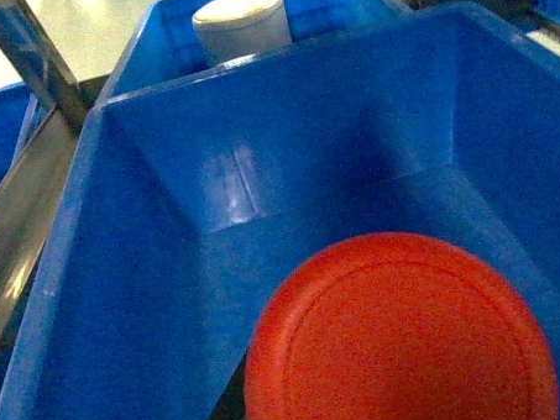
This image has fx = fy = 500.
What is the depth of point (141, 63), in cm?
63.7
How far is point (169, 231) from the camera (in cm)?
48.3
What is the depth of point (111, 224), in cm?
36.2
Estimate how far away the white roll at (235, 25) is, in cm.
75.5
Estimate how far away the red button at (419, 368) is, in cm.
6.5
